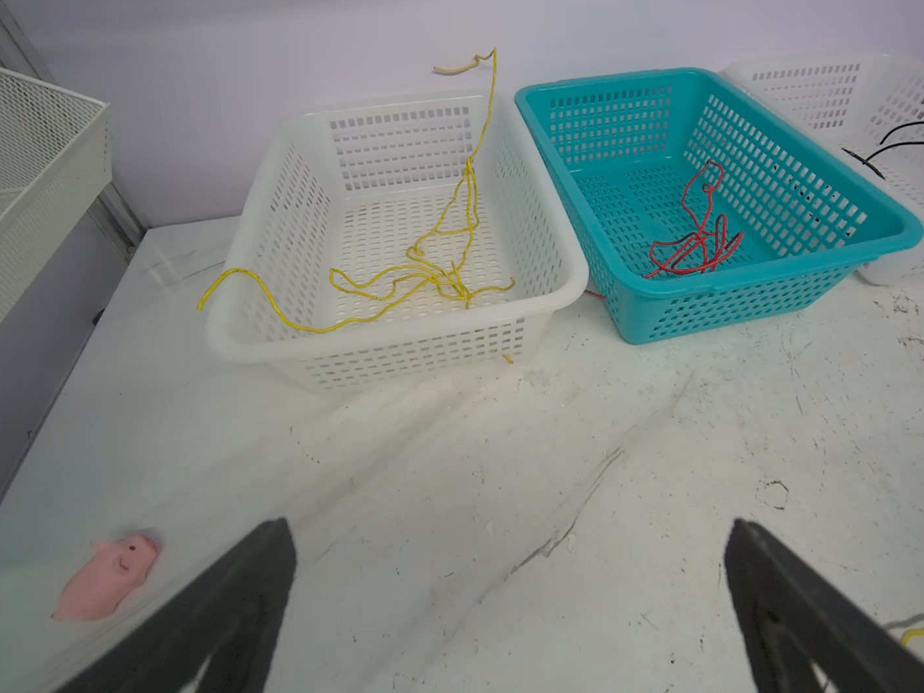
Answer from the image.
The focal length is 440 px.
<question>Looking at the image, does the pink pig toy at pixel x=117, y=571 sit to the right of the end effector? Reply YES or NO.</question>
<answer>NO.</answer>
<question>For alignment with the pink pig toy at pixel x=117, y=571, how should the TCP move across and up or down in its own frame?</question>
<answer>Left by 24.0 cm, down by 17.3 cm.</answer>
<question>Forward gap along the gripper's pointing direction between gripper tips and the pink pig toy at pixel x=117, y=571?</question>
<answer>Roughly 11.2 cm.</answer>
